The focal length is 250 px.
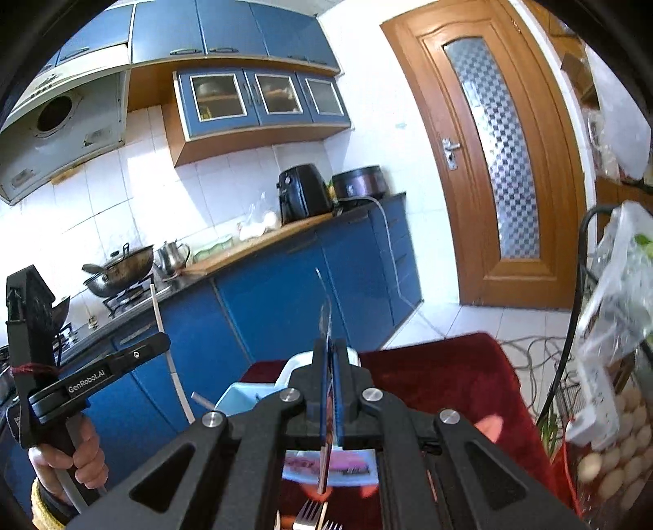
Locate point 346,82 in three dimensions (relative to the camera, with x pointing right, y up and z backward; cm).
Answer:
(12.7, 135.5, -129.0)

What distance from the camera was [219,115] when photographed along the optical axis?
85.2 cm

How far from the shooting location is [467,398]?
0.313 meters

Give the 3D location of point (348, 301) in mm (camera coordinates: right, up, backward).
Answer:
(99, -84, -1166)

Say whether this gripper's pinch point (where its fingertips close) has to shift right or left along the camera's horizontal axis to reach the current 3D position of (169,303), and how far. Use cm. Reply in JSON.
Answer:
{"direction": "left", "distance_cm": 46.7}

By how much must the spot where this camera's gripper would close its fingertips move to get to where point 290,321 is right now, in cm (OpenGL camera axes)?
(-14.1, -10.9, -81.3)

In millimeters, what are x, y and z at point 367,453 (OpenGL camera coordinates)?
(42, -177, -215)

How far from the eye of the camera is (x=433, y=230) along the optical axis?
1.442 metres

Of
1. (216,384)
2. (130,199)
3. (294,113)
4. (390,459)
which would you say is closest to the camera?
(390,459)

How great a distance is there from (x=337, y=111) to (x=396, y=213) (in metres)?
0.779

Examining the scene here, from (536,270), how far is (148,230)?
2036 mm

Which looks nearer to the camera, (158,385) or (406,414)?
(406,414)

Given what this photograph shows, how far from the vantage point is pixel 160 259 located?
950 mm

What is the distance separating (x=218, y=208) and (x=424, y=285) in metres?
1.395

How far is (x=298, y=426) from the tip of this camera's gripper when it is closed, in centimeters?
6.1

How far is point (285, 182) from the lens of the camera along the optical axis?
117.9 centimetres

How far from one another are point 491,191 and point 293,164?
47.97 inches

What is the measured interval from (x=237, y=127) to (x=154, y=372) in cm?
103.4

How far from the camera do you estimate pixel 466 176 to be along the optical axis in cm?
111.6

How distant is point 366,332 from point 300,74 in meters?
1.561

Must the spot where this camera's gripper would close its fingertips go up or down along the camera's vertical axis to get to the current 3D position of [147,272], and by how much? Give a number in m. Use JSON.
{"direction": "up", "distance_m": 0.076}

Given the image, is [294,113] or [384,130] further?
[384,130]

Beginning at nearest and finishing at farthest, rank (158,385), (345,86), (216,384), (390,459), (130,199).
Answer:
(390,459) → (158,385) → (216,384) → (130,199) → (345,86)

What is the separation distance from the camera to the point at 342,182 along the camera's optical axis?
4.556 ft

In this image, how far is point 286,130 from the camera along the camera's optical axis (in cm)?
117.8

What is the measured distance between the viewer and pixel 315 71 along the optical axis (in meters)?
1.156

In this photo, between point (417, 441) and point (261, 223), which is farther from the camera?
point (261, 223)
